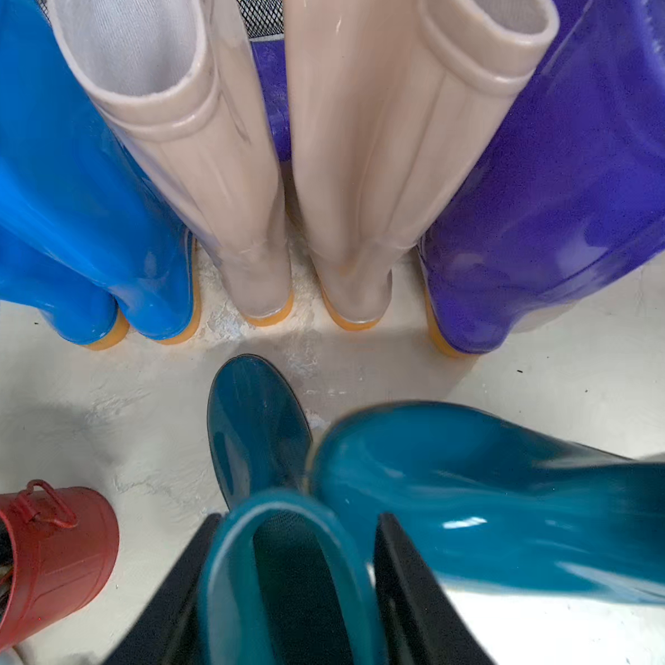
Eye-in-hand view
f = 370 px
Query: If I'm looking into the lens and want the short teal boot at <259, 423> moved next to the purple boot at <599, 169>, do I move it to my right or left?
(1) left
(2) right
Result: 1
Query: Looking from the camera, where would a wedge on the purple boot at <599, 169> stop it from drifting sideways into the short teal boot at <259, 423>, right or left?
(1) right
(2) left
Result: 2
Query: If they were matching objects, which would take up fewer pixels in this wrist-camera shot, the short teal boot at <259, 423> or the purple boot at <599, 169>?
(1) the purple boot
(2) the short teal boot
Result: 2
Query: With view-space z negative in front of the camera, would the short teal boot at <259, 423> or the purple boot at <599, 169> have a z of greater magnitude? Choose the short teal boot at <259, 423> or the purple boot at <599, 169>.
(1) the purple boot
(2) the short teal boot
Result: 2
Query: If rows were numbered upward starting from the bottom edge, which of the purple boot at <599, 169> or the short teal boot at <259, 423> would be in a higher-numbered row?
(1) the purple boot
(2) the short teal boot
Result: 1
